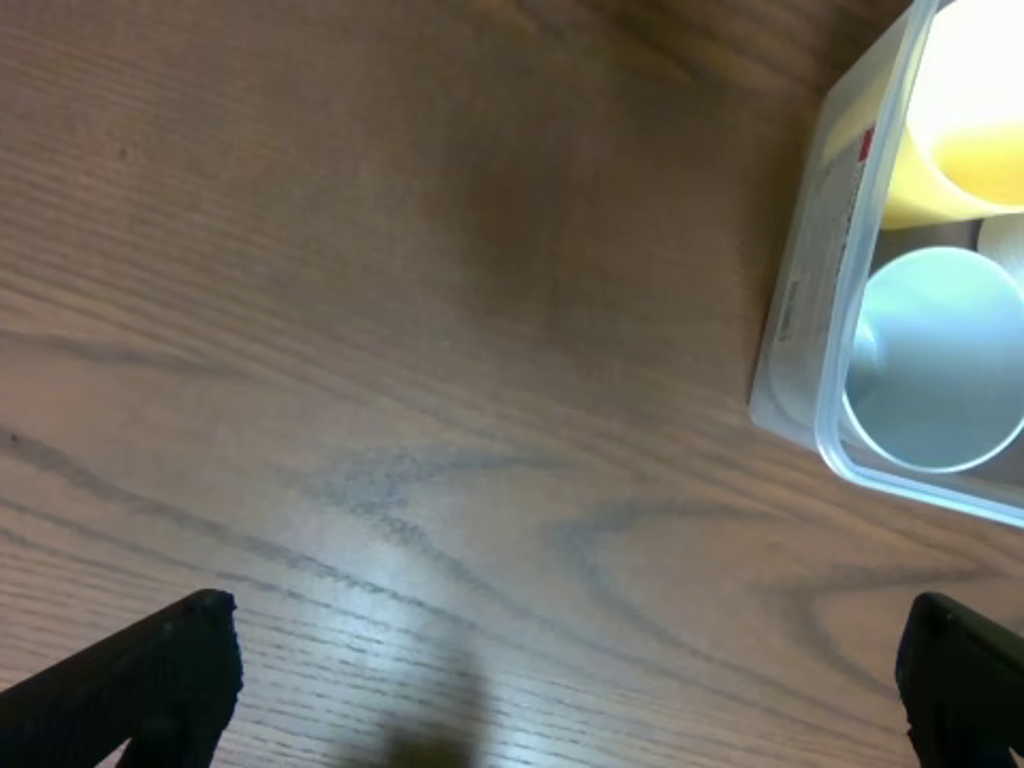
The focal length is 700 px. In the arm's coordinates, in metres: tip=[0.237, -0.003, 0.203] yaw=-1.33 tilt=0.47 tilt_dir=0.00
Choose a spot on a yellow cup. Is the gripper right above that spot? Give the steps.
Yellow cup: pixel (1012, 99)
Where the gripper would land: (501, 459)
Error right in the image ~ 0.185 m
Error up in the image ~ 0.141 m
Image right, in the arm's axes = (cos(yaw), sin(yaw)) = (cos(-1.33), sin(-1.33)) = (0.238, -0.971)
Image up, in the arm's axes = (-sin(yaw), cos(yaw)) = (0.971, 0.238)
Move = error right * image right + error up * image up = 0.185 * (0.238, -0.971) + 0.141 * (0.971, 0.238) = (0.181, -0.146) m
Target = tip + move = (0.237, -0.003) + (0.181, -0.146) = (0.418, -0.149) m
Length of the move = sqrt(0.181**2 + (-0.146)**2) = 0.233 m
Lined up (within 0.02 m)? 0.233 >= 0.02, so no
